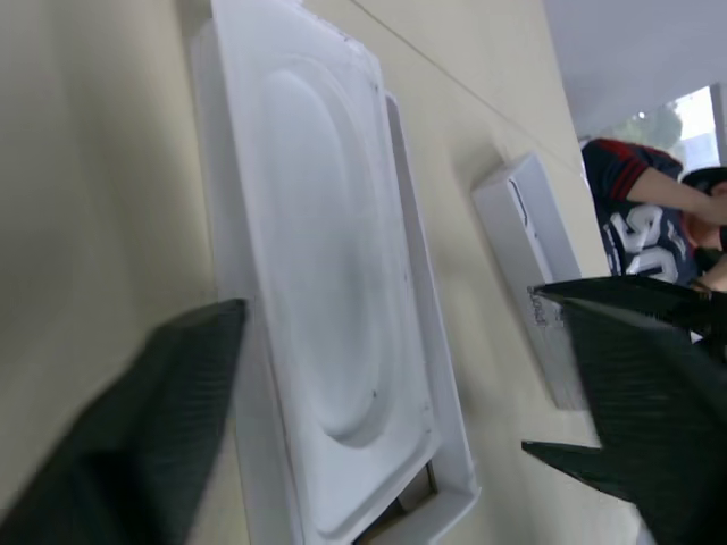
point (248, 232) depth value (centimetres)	11.6
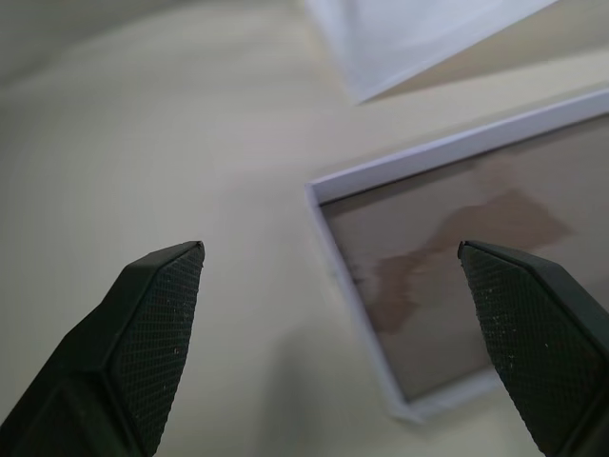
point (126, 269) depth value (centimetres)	7.4
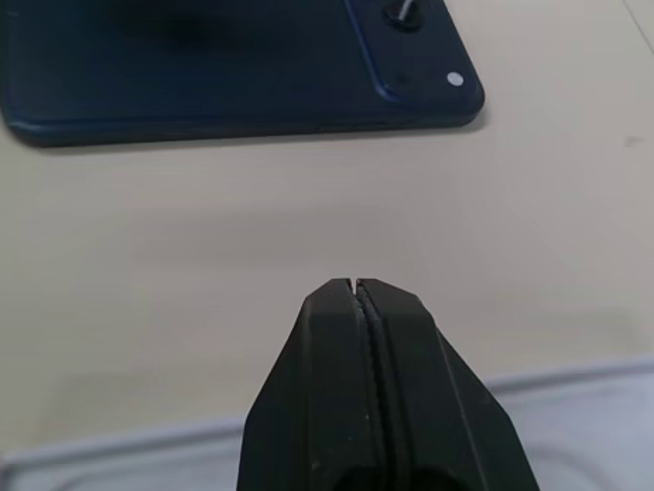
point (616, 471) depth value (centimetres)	14.7
